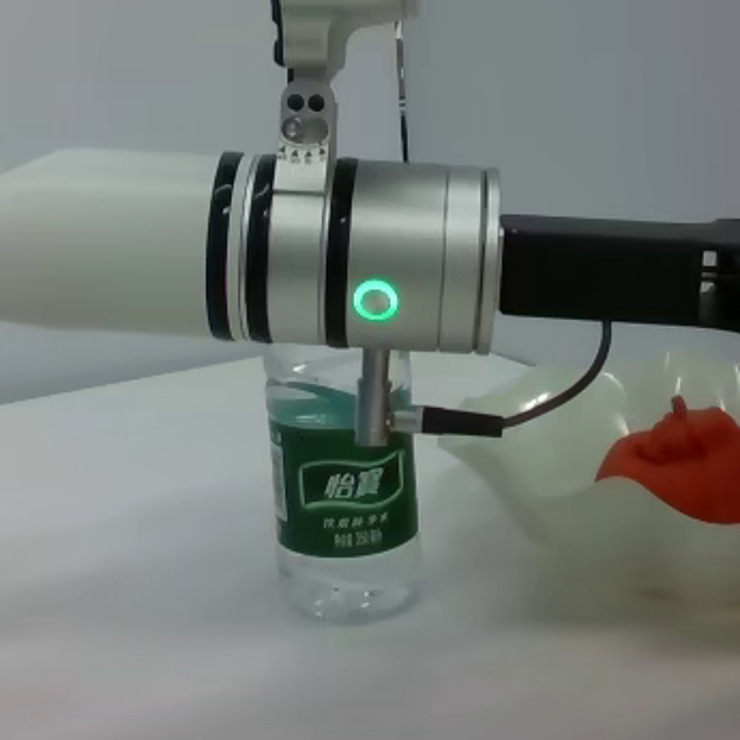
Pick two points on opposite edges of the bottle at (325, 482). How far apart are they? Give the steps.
Physical size ≈ 5.5 cm
Edge pixels: (274, 486), (411, 477)
Size in the image = √((411 − 274)² + (486 − 477)²) = 137 px
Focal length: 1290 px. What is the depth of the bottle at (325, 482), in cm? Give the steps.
Distance from the camera = focal length × physical size / size in the image = 1290 × 5.5 / 137 = 51.8 cm
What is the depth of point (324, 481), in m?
0.510
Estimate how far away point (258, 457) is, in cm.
73.2
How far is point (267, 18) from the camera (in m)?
0.933
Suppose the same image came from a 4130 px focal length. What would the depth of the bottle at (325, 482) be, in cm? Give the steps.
Distance from the camera = focal length × physical size / size in the image = 4130 × 5.5 / 137 = 165.8 cm
